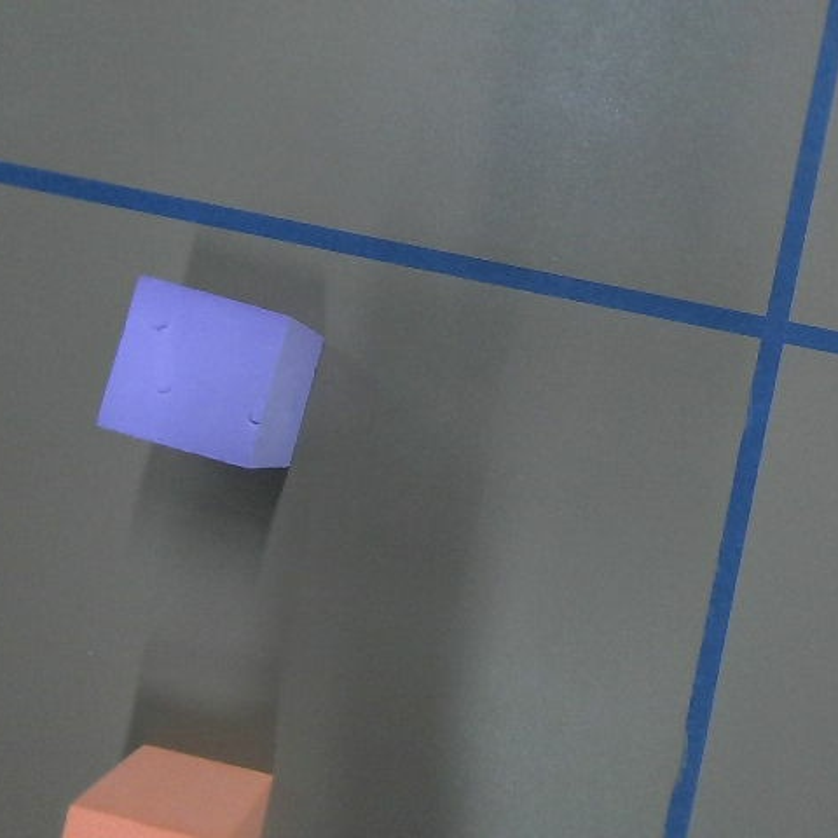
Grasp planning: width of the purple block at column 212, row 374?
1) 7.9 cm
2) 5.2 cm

1) 7.9 cm

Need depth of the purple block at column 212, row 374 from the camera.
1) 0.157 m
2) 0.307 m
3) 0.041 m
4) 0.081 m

2) 0.307 m

